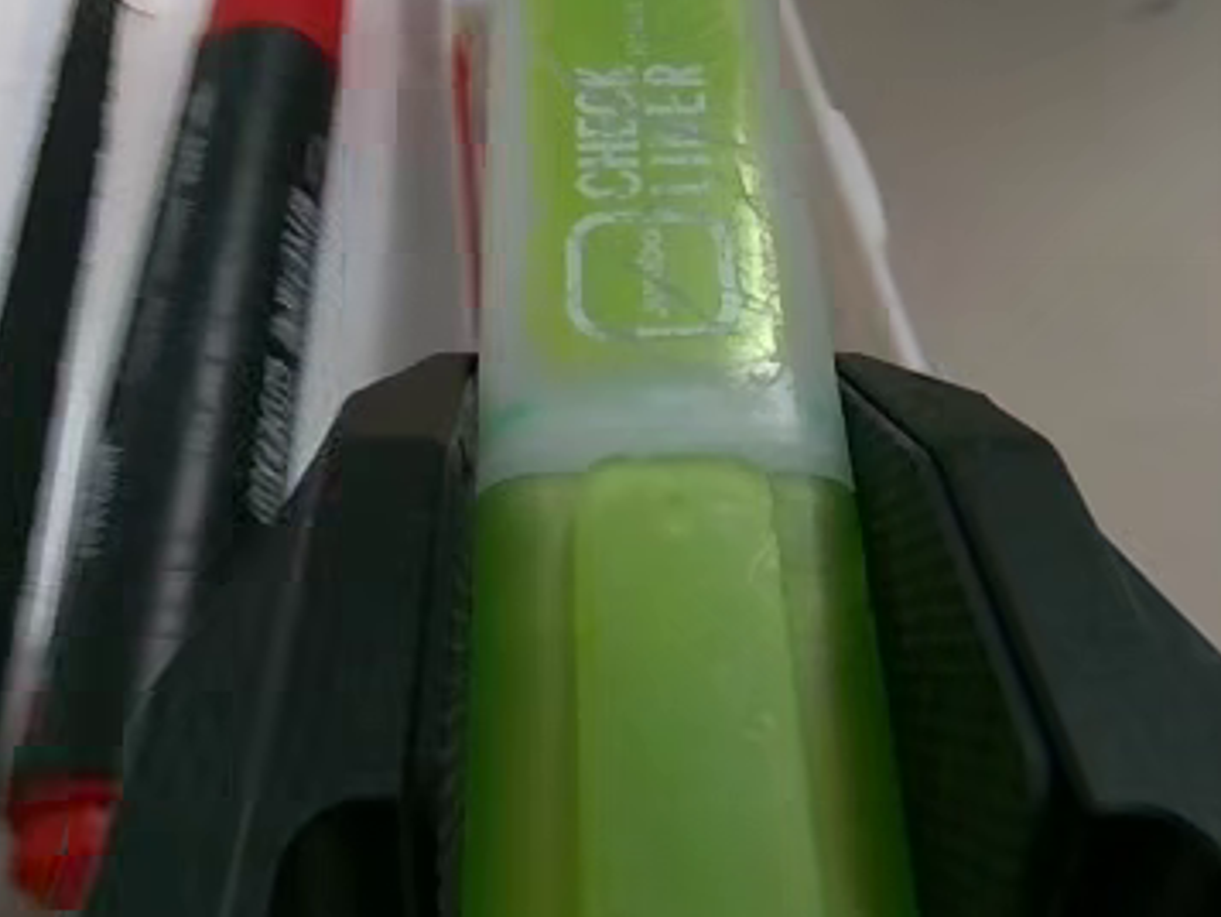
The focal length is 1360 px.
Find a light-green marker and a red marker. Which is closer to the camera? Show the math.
Light-green marker: pixel (685, 874), depth: about 6.9 cm
Red marker: pixel (200, 412), depth: about 12.9 cm
Compare the depths: 6.9 < 12.9
Closer to the camera: light-green marker
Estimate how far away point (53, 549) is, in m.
0.135
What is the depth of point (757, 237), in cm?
9.5
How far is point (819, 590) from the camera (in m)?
0.078
